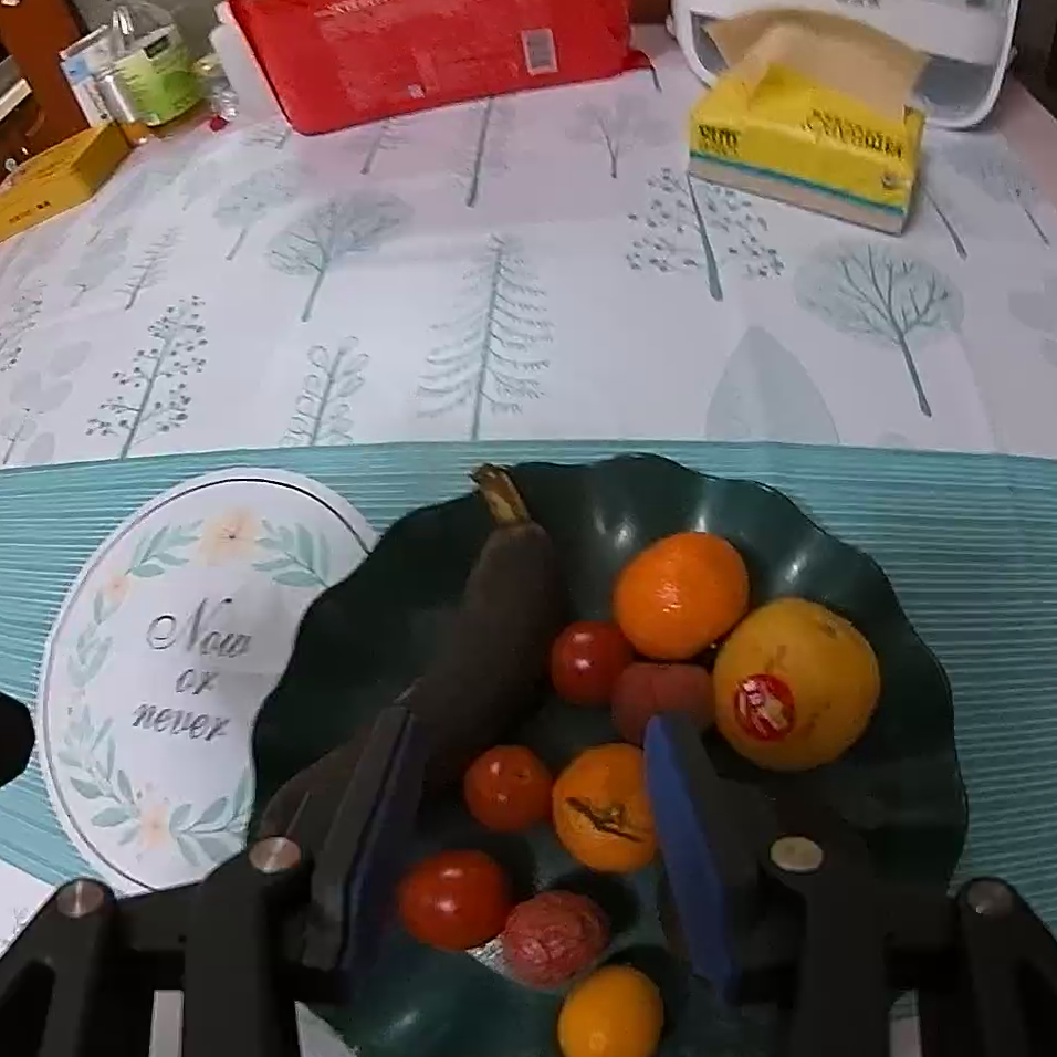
Query: If the robot pushed the red sticker at pixel x=764, y=707 sideways toward the blackened banana at pixel x=498, y=630, would it push to the right or left, as seen by the camera?
A. right
B. left
Result: B.
Query: If the image were mirrored left-to-right, which side would the red sticker at pixel x=764, y=707 be on relative to the blackened banana at pixel x=498, y=630, right or left?
A. right
B. left
Result: B.
